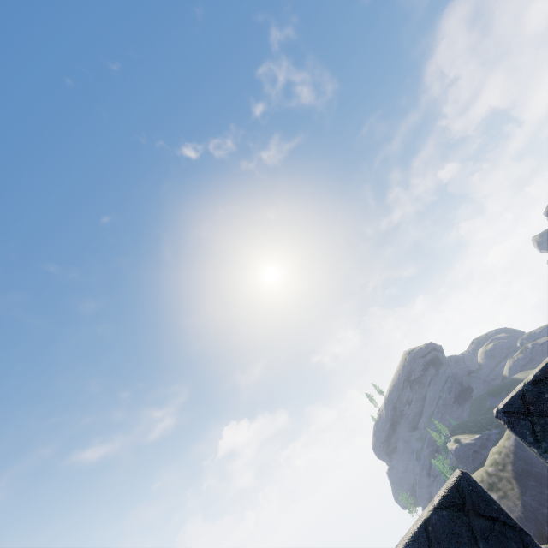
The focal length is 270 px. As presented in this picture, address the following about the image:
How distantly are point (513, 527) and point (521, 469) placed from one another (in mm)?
117354

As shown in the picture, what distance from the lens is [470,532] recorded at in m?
1.51

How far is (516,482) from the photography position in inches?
3009

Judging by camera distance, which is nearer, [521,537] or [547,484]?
[521,537]

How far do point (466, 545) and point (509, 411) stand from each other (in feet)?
4.83

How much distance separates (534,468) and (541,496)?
7.26 m

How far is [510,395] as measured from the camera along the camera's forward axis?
98.5 inches

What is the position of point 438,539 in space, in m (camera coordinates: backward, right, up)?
(-1.47, 0.88, -1.42)

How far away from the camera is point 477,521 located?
60.8 inches

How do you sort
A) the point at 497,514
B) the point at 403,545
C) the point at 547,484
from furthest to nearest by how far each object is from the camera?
the point at 547,484 → the point at 497,514 → the point at 403,545

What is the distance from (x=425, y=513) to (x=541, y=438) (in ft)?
5.04

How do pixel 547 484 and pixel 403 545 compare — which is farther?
pixel 547 484

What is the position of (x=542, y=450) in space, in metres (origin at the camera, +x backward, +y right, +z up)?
(-2.27, 2.22, -1.46)

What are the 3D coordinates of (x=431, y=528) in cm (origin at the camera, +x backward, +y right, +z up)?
(-150, 86, -140)

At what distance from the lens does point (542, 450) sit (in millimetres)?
2266

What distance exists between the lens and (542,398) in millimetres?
2367

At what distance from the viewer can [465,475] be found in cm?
172

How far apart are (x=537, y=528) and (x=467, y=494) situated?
11001 cm

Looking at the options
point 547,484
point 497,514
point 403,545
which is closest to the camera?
point 403,545

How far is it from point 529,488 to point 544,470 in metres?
7.26

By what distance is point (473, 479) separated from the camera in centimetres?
170

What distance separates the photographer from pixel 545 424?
2307 mm
